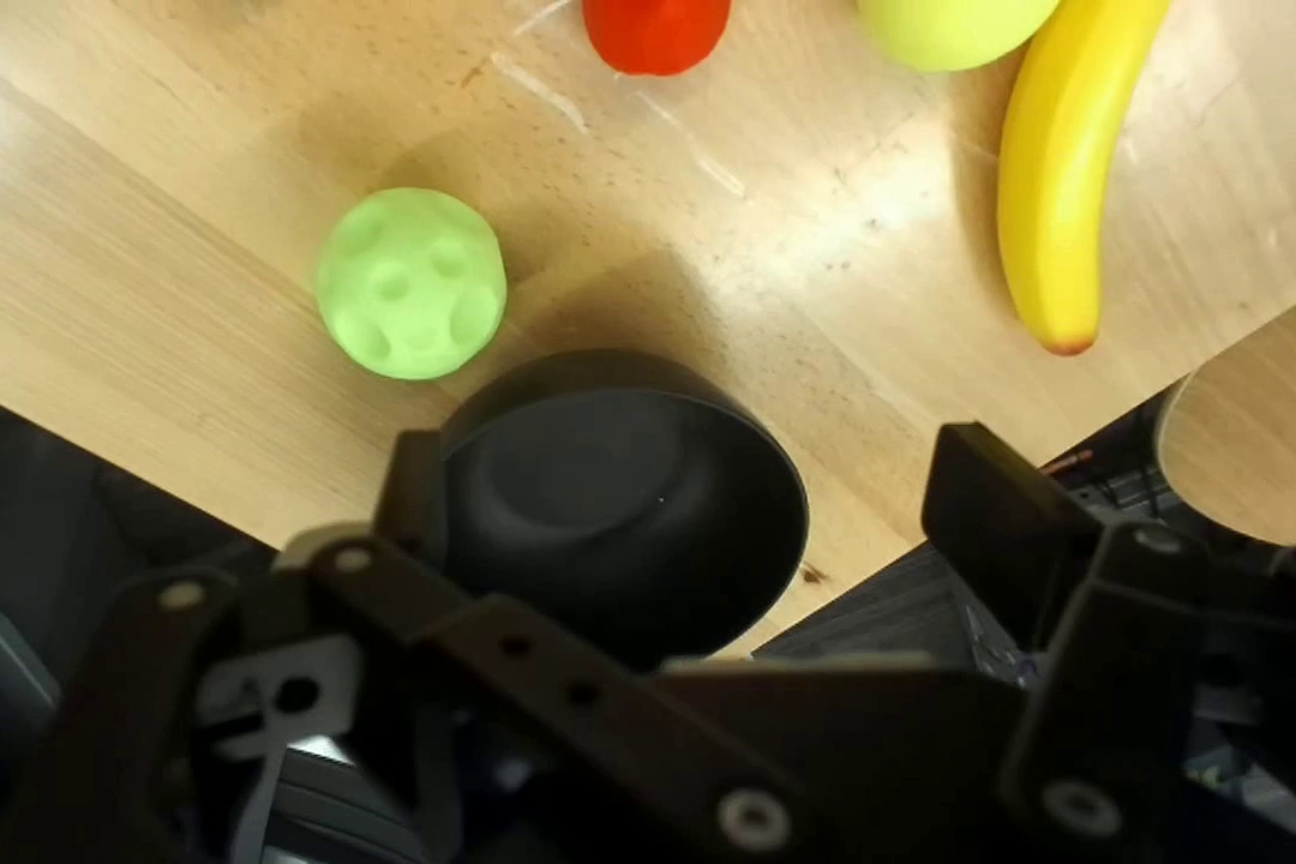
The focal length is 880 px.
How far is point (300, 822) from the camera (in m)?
1.006
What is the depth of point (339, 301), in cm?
28.5
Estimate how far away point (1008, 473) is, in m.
0.138
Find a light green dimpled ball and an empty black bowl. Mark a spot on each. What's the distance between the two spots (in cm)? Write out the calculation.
Light green dimpled ball: at (412, 285), depth ≈ 27.7 cm
Empty black bowl: at (615, 479), depth ≈ 40.3 cm
Gap across the image ≈ 9.8 cm
Depth gap = 40.3 - 27.7 = 12.6 cm
Straight-line distance = √(gap across the image² + depth gap²) = √(9.8² + 12.6²) = 16.0 cm
